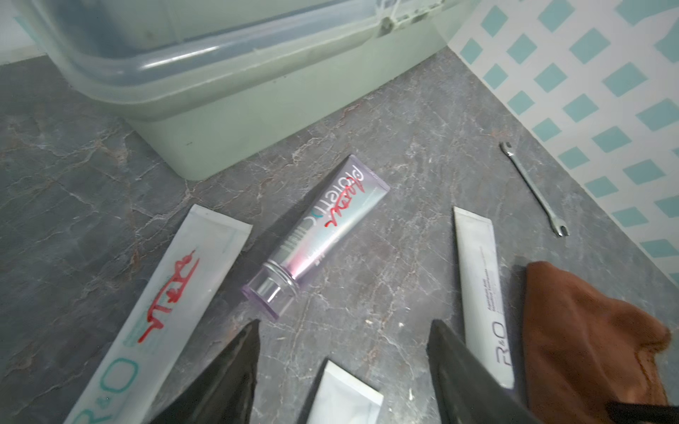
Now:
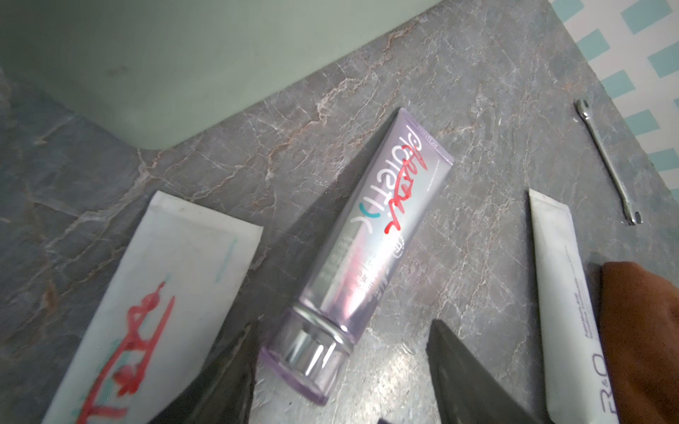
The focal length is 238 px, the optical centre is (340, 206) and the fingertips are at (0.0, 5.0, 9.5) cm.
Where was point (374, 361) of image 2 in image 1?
[323, 317]
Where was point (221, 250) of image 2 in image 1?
[227, 236]
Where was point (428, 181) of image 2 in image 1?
[364, 199]
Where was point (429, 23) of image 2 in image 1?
[374, 100]
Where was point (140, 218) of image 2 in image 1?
[184, 218]
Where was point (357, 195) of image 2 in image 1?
[311, 206]
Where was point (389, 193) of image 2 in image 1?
[331, 204]
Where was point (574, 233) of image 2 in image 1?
[493, 239]
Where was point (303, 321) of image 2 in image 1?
[269, 270]
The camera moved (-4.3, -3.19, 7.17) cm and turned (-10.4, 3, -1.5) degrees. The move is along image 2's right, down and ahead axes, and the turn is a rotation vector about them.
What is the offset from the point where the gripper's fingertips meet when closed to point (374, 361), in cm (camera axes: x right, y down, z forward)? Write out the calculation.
Match in image 1: (323, 317)
Lens distortion: small
With the camera's turn undone = (323, 317) rotated by (10.4, -3, 1.5) degrees = (310, 268)
Shift in y = 268 - 361 = -93 px
Pixels from centre = 268 - 206 = 62 px
Depth = (focal length * move down - pixels from centre * move ahead) / shift = (238 * (-3.19) - 62 * 7.17) / (-93) = (-759.22 - 444.54) / (-93) = -1203.76 / (-93) = 12.9 cm
Right of the camera ≈ 1.8 cm
Down from the camera ≈ 7.9 cm
Offset = (right, down, depth) - fingertips = (1.8, 7.9, 12.9) - (0.0, 5.0, 9.5) = (1.8, 2.9, 3.4) cm
If I closed now, would that point be between the fingertips? no
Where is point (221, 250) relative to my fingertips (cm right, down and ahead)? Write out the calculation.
Match in image 1: (227, 236)
Lens distortion: small
With the camera's turn undone = (227, 236) rotated by (10.4, -3, 1.5) degrees = (212, 190)
Shift in y = 190 - 250 = -60 px
Pixels from centre = 190 - 206 = -16 px
Depth = (focal length * move down - pixels from centre * move ahead) / shift = (238 * (-3.19) - (-16) * 7.17) / (-60) = (-759.22 - (-114.72)) / (-60) = -644.5 / (-60) = 10.7 cm
Right of the camera ≈ -5.4 cm
Down from the camera ≈ 1.8 cm
Offset = (right, down, depth) - fingertips = (-5.4, 1.8, 10.7) - (0.0, 5.0, 9.5) = (-5.4, -3.2, 1.2) cm
If I closed now, would that point be between the fingertips? no
